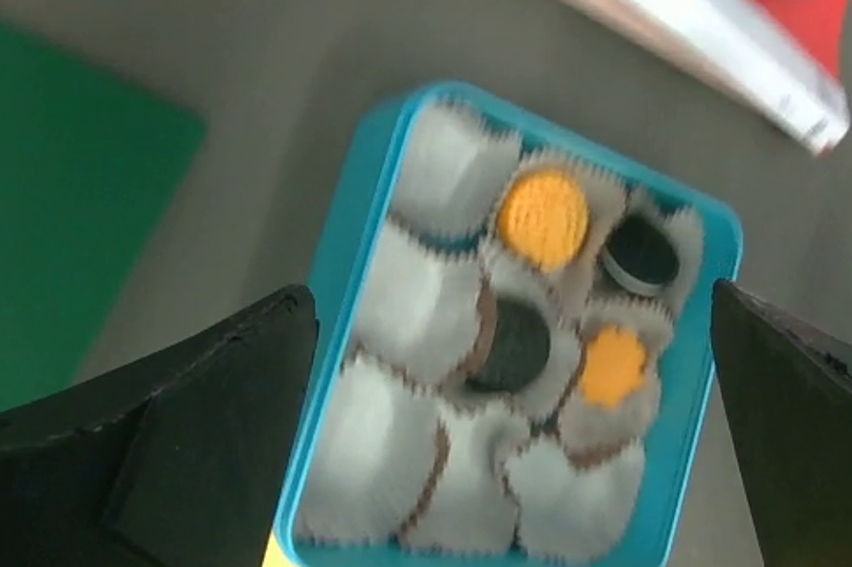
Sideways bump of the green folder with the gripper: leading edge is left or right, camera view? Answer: left
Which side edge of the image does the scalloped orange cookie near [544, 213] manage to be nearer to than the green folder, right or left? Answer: right
